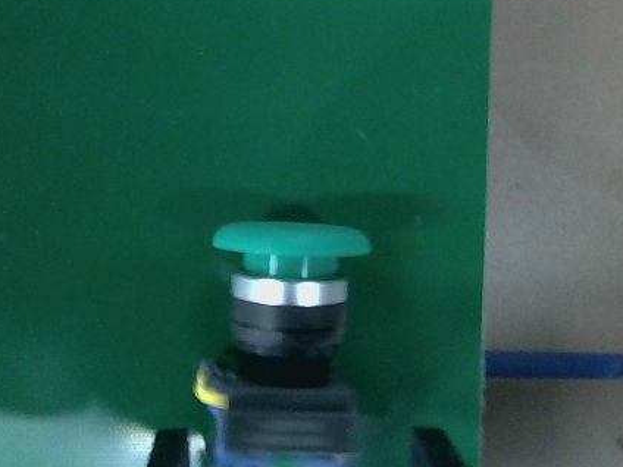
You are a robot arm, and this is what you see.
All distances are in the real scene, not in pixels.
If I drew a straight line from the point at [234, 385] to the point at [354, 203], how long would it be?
about 5.7 centimetres
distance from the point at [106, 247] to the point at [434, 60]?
about 10.0 centimetres
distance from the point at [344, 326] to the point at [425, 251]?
about 3.1 centimetres
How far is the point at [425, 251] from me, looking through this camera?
about 18.4 centimetres
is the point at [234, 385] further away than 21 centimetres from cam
no
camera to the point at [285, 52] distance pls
about 17.7 centimetres
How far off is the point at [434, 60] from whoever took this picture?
about 18.4 centimetres
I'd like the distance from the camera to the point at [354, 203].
about 18.1 centimetres
